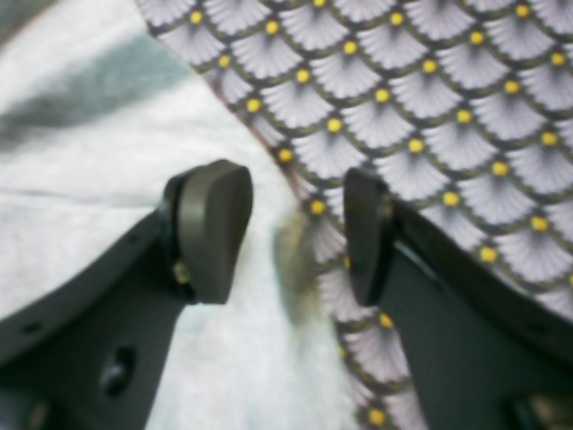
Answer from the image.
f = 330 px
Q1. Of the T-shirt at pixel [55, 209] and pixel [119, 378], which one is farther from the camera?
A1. T-shirt at pixel [55, 209]

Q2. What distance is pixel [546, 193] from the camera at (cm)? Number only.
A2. 15

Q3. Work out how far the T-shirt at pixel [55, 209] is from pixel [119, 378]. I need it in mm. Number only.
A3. 116

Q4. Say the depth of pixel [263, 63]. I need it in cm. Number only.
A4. 16

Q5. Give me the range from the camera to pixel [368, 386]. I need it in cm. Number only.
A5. 14

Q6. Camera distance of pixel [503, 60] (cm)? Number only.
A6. 16

